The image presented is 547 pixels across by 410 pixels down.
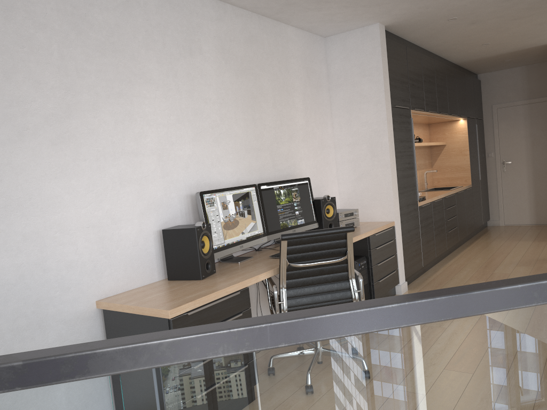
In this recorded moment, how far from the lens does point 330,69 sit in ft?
16.3

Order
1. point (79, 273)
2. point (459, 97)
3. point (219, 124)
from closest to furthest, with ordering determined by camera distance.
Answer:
1. point (79, 273)
2. point (219, 124)
3. point (459, 97)

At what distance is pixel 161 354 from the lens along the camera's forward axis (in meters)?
0.83

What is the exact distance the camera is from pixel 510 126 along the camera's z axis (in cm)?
815

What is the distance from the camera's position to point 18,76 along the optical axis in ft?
7.70

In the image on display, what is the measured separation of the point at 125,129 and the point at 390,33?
3309 mm

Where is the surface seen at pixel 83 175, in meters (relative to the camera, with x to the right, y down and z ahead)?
(-1.05, -0.16, 2.61)

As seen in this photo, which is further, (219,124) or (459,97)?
(459,97)

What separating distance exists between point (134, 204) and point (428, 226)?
383cm

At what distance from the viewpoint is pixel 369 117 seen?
4769 mm

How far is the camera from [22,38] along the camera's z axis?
2.37 m

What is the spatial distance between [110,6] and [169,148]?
2.99ft

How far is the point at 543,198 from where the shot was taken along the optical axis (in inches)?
315

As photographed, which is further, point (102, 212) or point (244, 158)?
point (244, 158)

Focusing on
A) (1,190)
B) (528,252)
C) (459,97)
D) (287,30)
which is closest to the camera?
(1,190)

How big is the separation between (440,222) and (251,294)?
10.6 feet

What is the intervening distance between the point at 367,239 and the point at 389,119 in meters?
1.30

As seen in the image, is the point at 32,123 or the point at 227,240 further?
the point at 227,240

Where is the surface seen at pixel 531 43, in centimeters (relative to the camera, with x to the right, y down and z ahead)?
(340, -213, 624)

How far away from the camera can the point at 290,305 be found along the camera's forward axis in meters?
2.97

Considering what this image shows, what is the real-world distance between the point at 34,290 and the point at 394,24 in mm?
4035

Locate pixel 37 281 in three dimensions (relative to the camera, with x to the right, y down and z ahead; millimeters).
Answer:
(-1186, 385, 2381)

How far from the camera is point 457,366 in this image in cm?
96
